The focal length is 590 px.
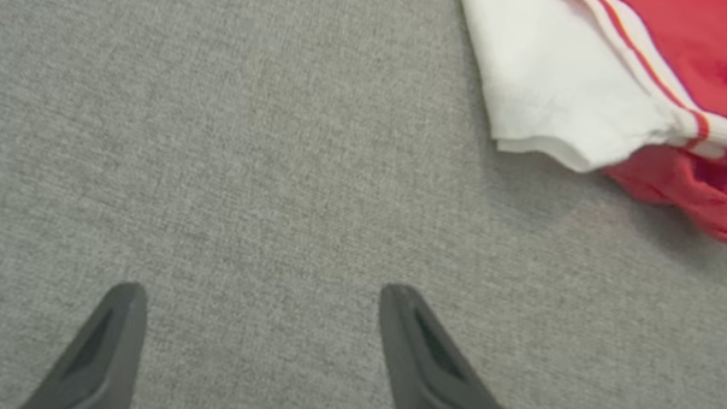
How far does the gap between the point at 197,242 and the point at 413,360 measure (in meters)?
0.069

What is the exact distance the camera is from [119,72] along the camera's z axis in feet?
0.497

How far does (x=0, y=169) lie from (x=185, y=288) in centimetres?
5.1

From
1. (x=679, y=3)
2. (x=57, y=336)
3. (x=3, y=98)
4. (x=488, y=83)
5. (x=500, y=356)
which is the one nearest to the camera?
(x=57, y=336)

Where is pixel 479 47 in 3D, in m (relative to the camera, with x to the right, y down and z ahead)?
(0.038, -0.053, 0.219)

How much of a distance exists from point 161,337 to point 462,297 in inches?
3.10

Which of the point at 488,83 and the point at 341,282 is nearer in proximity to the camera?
the point at 341,282

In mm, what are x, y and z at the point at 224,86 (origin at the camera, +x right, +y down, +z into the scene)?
(-38, -33, 164)

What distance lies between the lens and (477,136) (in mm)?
195

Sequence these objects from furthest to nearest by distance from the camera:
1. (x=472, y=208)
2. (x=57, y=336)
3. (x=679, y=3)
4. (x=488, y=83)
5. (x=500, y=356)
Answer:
1. (x=679, y=3)
2. (x=488, y=83)
3. (x=472, y=208)
4. (x=500, y=356)
5. (x=57, y=336)

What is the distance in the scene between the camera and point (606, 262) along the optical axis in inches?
7.39

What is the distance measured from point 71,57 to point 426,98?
0.106m

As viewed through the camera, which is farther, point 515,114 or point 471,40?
point 471,40

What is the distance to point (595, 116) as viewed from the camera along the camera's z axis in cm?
18.8

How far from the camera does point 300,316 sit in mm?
138

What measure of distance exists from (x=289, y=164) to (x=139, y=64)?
4.9 centimetres

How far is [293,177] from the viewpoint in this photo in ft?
0.514

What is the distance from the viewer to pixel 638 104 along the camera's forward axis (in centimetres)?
19.2

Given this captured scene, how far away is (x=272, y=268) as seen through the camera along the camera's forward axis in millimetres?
140

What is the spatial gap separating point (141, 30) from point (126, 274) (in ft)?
0.248

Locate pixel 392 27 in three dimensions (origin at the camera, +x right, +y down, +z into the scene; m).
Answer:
(0.009, -0.059, 0.211)

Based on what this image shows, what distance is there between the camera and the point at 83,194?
0.129 m

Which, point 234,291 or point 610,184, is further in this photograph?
point 610,184
